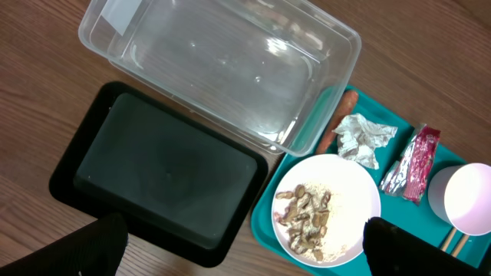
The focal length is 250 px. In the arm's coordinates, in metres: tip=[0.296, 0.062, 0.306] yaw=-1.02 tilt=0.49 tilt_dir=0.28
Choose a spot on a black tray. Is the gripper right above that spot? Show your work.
Black tray: at (150, 168)
Going straight down, the gripper lands at: (217, 162)
Offset right in the picture ≈ -0.104 m
Offset up in the picture ≈ -0.009 m
Picture right, in the arm's axes = (cos(yaw), sin(yaw)) = (cos(-1.02), sin(-1.02)) = (0.523, -0.852)
Picture up, in the arm's axes = (-sin(yaw), cos(yaw)) = (0.852, 0.523)
Move = offset right · picture right + offset up · picture up = -0.104 · (0.523, -0.852) + (-0.009) · (0.852, 0.523) = (-0.062, 0.084) m
New position = tip + move = (0.296, 0.062) + (-0.062, 0.084) = (0.234, 0.146) m
Distance to move = √((-0.062)² + 0.084²) = 0.104 m
Lined up (within 0.02 m)? 0.104 ≥ 0.02, so no
